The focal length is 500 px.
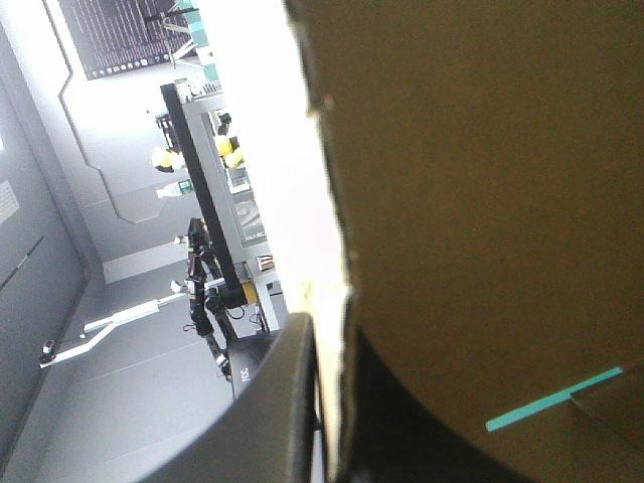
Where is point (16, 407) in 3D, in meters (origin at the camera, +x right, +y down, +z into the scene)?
(-2.333, 1.476, 3.887)

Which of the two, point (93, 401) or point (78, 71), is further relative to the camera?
point (78, 71)

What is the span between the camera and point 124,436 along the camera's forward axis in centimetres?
356.9

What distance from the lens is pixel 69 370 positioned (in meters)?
4.400

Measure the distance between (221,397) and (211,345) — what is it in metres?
1.709

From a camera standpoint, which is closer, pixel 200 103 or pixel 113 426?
pixel 200 103

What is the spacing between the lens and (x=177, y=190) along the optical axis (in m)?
2.657

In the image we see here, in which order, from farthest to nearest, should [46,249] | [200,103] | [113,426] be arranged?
[46,249] > [113,426] > [200,103]

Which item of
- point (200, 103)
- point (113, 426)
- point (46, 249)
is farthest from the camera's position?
point (46, 249)

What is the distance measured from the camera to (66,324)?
512.2 centimetres

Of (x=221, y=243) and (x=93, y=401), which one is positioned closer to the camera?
(x=221, y=243)

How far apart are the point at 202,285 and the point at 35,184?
4.083 meters

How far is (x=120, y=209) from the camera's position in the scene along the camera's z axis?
601.9 centimetres

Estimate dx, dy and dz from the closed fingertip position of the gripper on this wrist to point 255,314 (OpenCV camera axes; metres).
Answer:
(-0.299, 0.429, 2.215)

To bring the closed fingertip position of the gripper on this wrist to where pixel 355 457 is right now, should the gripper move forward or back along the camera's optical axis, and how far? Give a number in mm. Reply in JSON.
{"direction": "back", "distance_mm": 57}

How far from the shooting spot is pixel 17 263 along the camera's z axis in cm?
451.5

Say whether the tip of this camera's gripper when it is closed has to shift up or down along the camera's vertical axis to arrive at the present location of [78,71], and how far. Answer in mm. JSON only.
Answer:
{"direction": "up", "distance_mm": 1576}

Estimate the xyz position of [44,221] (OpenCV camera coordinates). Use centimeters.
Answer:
(-286.3, 5.6, 526.0)

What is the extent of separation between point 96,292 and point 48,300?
3.619 ft

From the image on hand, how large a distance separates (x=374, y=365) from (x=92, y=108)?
611.1 cm

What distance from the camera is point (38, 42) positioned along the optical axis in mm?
5317

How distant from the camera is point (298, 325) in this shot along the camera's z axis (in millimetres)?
106

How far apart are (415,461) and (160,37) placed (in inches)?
234.07

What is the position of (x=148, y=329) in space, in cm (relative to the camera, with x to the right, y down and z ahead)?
(-166.3, 110.9, 489.8)

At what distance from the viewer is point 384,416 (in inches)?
2.91

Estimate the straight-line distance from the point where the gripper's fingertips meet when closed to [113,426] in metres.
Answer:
4.172

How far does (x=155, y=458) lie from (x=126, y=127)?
3.710m
